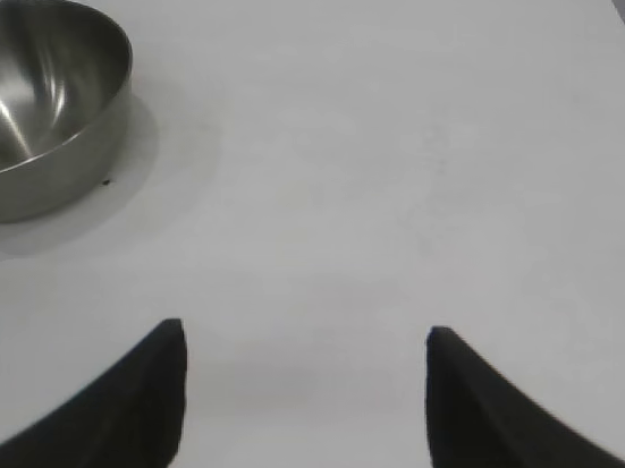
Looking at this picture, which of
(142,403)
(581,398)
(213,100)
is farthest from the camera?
(213,100)

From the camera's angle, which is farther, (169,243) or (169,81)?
(169,81)

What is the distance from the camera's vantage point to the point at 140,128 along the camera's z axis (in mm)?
497

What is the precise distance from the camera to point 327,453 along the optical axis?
0.327 metres

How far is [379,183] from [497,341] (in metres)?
0.151

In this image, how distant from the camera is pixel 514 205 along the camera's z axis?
1.437ft

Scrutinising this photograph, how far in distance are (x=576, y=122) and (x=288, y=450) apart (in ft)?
1.179

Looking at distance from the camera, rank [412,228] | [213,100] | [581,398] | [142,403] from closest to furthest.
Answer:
[142,403] → [581,398] → [412,228] → [213,100]

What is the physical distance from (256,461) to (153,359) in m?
0.246

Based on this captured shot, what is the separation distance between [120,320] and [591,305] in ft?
1.003

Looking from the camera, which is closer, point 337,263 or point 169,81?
point 337,263

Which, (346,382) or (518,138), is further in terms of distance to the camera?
(518,138)

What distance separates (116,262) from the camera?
41.0cm

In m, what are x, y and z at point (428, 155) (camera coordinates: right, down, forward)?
(0.094, -0.064, 0.472)

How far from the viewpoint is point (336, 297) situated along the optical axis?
389 mm

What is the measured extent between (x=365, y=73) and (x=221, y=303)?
0.892ft

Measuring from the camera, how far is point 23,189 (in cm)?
38.2

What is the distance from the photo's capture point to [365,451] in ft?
1.073

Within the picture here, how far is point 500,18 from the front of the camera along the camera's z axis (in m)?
0.589

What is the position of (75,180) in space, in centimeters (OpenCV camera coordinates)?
(-16.8, -3.8, 41.4)

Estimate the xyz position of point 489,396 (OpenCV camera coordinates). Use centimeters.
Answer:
(2.8, 2.6, 9.4)

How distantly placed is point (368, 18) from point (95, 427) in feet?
1.888

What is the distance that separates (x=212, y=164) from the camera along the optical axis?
469mm
